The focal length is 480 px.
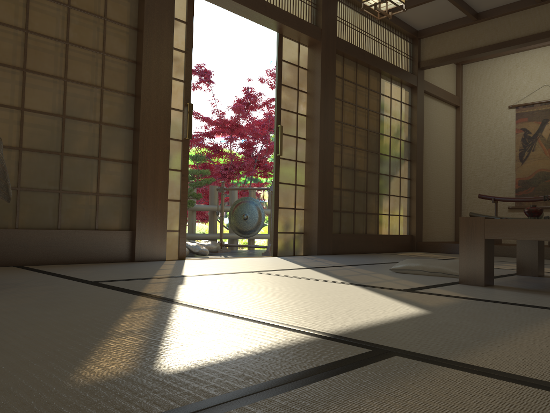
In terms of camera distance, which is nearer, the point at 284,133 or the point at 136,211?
the point at 136,211

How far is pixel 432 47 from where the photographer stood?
20.9 ft

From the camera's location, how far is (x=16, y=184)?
296cm

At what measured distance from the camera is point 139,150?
3465 millimetres

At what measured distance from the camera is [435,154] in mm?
6931

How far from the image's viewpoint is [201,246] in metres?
5.90

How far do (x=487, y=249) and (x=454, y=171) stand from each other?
529 centimetres

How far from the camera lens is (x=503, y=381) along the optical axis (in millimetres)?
865

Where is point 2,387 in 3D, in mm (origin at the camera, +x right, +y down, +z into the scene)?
(-438, 291, 765)

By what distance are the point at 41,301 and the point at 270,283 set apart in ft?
3.37

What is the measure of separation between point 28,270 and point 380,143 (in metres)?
4.40

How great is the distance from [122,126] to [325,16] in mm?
2678

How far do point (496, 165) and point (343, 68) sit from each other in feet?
10.3

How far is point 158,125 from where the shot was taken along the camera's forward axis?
3.58 m

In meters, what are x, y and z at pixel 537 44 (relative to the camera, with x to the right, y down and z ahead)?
(3.68, -2.26, 6.66)

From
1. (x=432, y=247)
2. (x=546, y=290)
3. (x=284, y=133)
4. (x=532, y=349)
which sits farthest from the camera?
(x=432, y=247)

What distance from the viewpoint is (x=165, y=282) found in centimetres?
222

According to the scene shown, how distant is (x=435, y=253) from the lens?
5951 millimetres

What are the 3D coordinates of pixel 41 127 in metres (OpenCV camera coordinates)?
(-1.51, -0.51, 3.07)

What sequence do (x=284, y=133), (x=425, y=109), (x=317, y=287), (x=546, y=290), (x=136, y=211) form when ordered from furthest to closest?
(x=425, y=109)
(x=284, y=133)
(x=136, y=211)
(x=546, y=290)
(x=317, y=287)

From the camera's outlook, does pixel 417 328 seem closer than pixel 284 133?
Yes

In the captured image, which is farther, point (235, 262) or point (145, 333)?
point (235, 262)

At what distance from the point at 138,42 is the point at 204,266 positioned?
1.76 metres
